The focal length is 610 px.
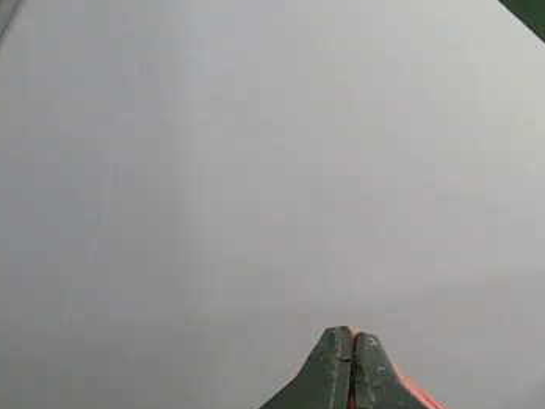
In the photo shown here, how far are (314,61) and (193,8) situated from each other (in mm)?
159

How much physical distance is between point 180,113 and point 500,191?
47.0cm

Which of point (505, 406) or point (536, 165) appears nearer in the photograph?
point (536, 165)

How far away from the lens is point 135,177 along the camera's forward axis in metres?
0.841

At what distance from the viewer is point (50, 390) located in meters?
0.921

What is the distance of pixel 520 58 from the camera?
2.723 feet

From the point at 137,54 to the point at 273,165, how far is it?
216 millimetres

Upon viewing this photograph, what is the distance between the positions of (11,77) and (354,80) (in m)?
0.419

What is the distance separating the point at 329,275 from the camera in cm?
90.5

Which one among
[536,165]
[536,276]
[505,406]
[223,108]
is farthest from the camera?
[505,406]

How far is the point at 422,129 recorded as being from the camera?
0.852 meters

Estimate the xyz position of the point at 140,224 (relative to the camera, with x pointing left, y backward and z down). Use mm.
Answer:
(175, -859, 29)

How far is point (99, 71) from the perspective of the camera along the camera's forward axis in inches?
31.58

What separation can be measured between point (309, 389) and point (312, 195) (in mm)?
770

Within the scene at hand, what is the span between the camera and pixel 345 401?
9.5 centimetres

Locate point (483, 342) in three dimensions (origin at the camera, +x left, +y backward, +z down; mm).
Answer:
(-351, -967, 229)

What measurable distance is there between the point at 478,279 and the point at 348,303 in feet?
0.697

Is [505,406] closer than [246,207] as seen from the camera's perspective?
No

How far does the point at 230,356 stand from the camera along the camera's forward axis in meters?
0.930

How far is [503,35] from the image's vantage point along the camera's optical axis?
32.26 inches

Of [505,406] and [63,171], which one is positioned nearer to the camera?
[63,171]

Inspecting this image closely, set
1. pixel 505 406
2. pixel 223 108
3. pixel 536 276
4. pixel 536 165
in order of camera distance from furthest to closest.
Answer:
pixel 505 406
pixel 536 276
pixel 536 165
pixel 223 108

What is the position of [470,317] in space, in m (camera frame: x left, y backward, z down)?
(-0.322, -0.950, 0.182)
